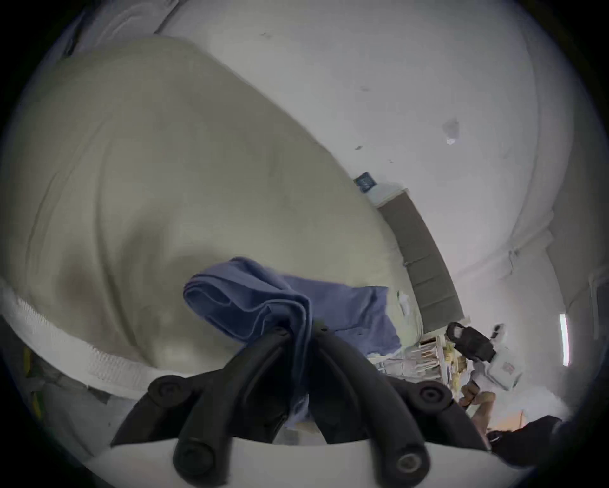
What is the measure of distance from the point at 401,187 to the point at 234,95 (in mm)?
1498

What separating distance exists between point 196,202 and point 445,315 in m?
1.260

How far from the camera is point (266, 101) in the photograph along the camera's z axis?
0.707 metres

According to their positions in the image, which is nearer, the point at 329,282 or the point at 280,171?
the point at 329,282

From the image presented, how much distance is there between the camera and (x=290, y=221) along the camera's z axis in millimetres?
373

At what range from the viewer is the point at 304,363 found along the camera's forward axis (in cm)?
8.4

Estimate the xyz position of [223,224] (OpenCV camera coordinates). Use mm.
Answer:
(-118, -29, 242)

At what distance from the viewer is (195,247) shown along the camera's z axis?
19.7cm

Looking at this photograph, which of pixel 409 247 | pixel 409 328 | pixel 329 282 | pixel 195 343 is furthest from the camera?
pixel 409 247

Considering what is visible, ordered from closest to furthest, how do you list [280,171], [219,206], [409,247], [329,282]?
[219,206] < [329,282] < [280,171] < [409,247]

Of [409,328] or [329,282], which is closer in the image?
[329,282]

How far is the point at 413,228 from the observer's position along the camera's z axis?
3.959 feet

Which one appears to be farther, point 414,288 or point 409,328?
point 414,288

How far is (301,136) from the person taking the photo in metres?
0.796

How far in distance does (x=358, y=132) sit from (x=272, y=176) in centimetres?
99.4

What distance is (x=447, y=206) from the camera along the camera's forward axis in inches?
64.88

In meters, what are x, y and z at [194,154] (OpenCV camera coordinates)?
(-0.184, -0.151, 0.240)

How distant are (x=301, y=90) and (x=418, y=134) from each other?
90.8cm

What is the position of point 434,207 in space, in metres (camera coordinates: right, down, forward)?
(1.466, -0.416, 1.666)

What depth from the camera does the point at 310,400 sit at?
79mm

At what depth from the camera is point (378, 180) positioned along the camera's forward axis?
4.536 feet

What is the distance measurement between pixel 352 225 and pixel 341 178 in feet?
1.240

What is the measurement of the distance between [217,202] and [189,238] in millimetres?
77
